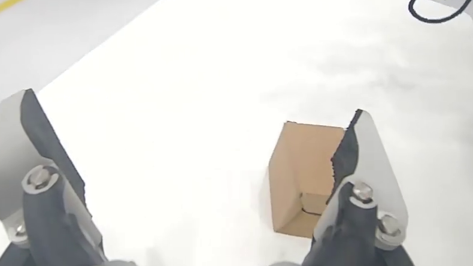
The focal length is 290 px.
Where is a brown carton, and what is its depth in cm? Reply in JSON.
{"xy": [299, 165], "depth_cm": 25.5}
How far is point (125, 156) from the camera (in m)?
0.35
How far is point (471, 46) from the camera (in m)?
0.52
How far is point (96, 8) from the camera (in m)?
1.69
